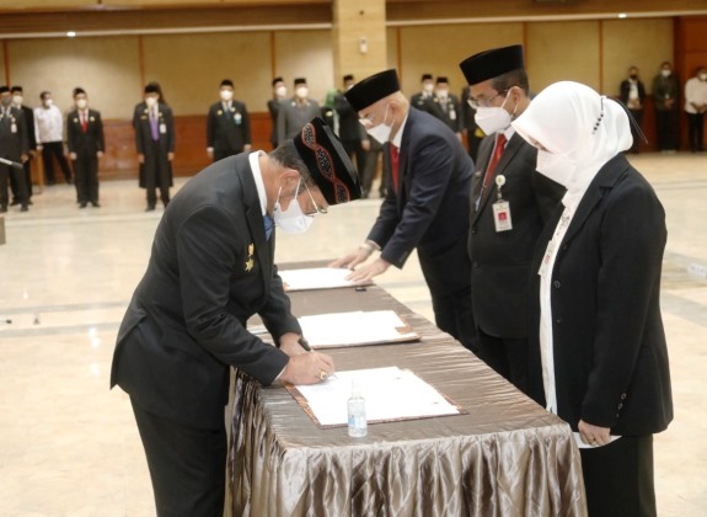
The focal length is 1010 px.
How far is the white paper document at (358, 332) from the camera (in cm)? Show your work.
Endpoints: (303, 335), (410, 326)
Real size ≈ 33.7 cm
Size in pixels = √((410 − 303)² + (335 − 326)²) = 107 px
Depth = focal length × real size / size in pixels = 1010 × 33.7 / 107 = 318.1 cm
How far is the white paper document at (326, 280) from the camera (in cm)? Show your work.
Endpoints: (285, 289), (364, 283)
Real size ≈ 31.9 cm
Size in pixels = √((364 − 285)² + (289 − 283)²) = 79 px
Depth = focal length × real size / size in pixels = 1010 × 31.9 / 79 = 407.8 cm
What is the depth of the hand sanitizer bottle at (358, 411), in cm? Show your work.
Endpoints: (355, 380), (357, 438)
Real size ≈ 12.6 cm
Size in pixels = √((357 − 355)² + (438 − 380)²) = 58 px
Depth = focal length × real size / size in pixels = 1010 × 12.6 / 58 = 219.4 cm
